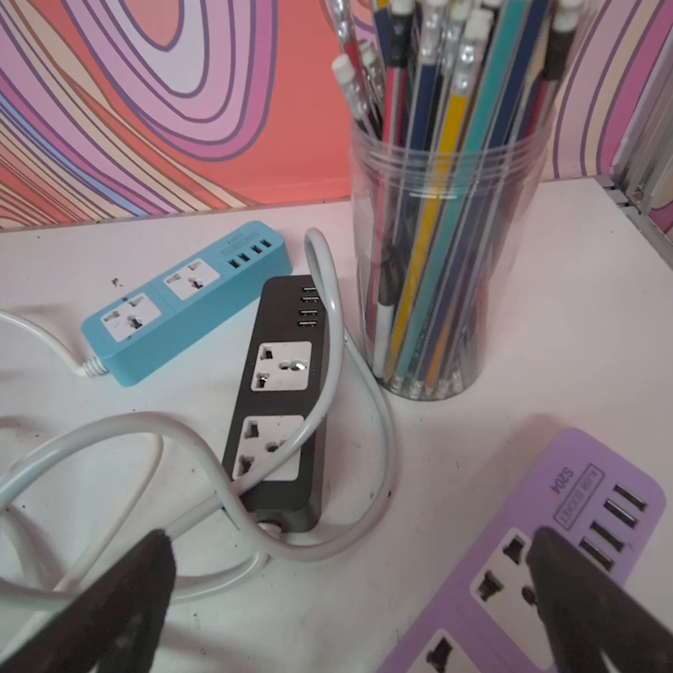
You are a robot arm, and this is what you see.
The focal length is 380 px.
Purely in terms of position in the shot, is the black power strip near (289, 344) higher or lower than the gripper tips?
higher
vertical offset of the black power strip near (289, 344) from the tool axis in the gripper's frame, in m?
0.025 meters down
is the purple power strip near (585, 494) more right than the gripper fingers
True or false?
true
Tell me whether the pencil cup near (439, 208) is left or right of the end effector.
right
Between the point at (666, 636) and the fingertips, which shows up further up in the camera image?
the fingertips
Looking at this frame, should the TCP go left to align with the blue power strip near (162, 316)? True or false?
true
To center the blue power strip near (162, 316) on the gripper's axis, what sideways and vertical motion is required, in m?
0.136 meters to the left / 0.022 meters down
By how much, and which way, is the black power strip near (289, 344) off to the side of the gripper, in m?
0.039 meters to the left
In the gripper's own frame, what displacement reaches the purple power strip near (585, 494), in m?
0.107 meters to the right / 0.048 meters down / 0.061 meters forward
